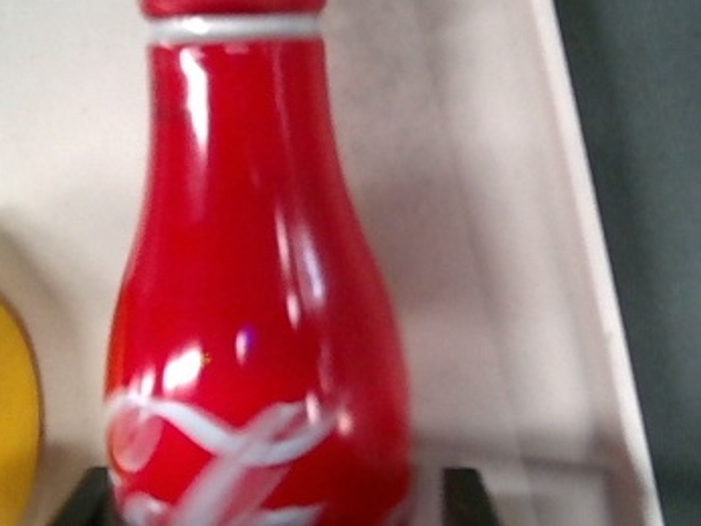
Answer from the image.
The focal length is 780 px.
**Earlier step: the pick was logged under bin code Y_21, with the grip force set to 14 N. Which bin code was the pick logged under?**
Bin code Y_21

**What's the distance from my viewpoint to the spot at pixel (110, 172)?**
Around 162 mm

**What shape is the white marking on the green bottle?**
The bottle is red, not green, and its white marking is made of curving, ribbon-like swirls.

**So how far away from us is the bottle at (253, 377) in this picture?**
Around 116 mm

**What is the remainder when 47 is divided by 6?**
The remainder is 5.

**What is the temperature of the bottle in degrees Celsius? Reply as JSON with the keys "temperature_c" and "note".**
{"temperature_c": null, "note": "The temperature can't be told from a photo."}

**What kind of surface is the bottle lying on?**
It is on a pale, off-white surface with a raised edge, like a tray or shallow box.

